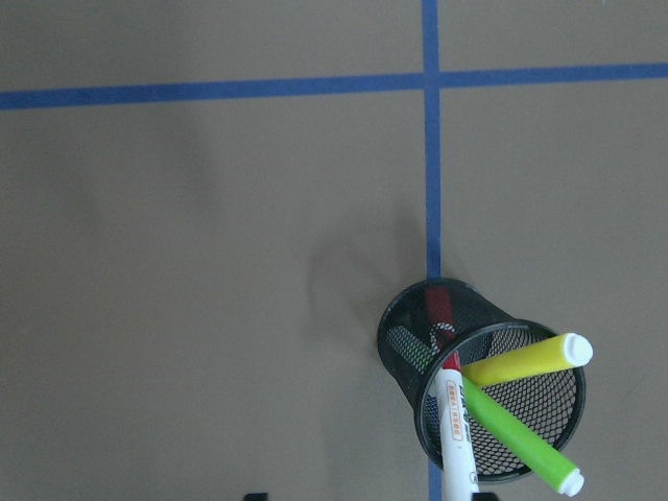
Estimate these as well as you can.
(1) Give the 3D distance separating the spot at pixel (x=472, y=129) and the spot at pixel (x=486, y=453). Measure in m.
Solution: Best guess: 0.194 m.
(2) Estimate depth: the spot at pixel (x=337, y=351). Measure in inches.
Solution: Roughly 12.9 in.
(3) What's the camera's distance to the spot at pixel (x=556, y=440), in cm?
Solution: Roughly 25.2 cm.
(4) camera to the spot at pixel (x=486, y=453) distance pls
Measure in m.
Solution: That's 0.266 m.
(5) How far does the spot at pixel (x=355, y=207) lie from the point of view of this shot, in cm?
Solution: Somewhere near 30.8 cm.
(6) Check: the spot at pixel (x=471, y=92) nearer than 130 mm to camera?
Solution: no
